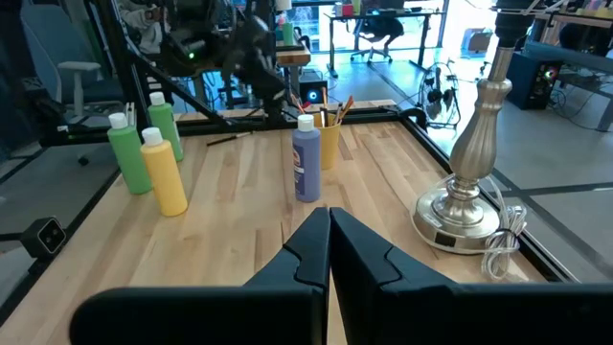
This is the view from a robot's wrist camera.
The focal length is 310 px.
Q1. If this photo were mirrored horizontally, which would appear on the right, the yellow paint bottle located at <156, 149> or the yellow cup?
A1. the yellow paint bottle

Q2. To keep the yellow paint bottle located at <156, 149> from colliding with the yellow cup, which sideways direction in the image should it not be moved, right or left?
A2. right

